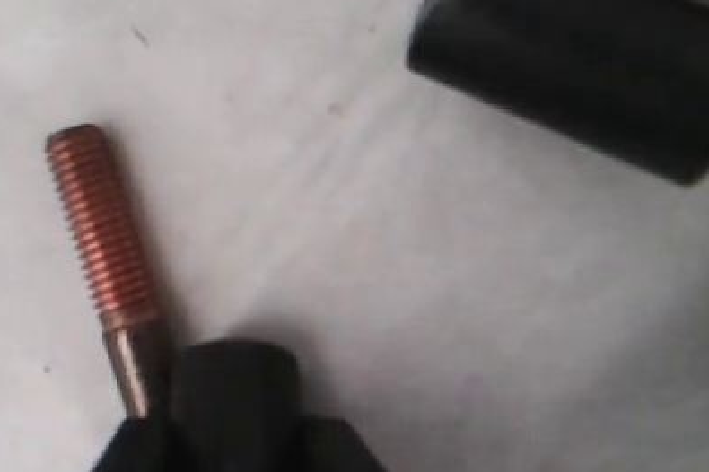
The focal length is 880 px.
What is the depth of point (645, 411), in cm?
10.3
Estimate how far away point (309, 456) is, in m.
0.10
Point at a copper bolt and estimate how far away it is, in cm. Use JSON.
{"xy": [83, 162], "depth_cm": 11.1}
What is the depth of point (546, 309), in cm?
10.4
